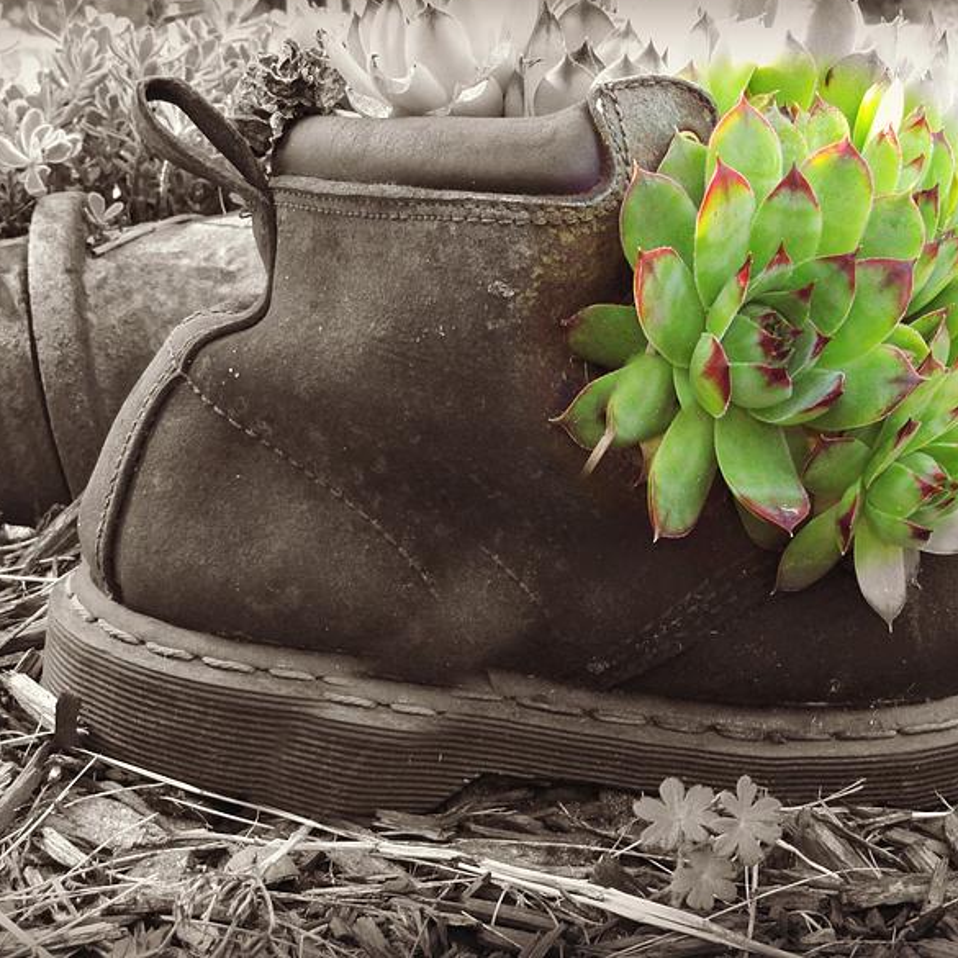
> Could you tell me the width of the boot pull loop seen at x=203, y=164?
15 mm.
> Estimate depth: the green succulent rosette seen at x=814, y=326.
448 mm.
